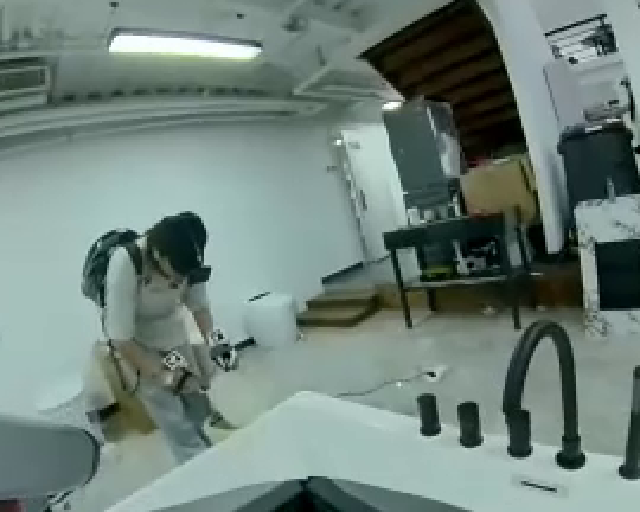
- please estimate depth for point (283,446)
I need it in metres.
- ~0.921 m
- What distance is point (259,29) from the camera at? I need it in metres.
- ~2.978 m
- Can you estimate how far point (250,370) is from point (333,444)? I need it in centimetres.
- ~242.0 cm
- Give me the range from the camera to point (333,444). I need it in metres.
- ~0.892 m
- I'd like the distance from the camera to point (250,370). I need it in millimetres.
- ~3148 mm
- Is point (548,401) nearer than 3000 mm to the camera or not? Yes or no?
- Yes
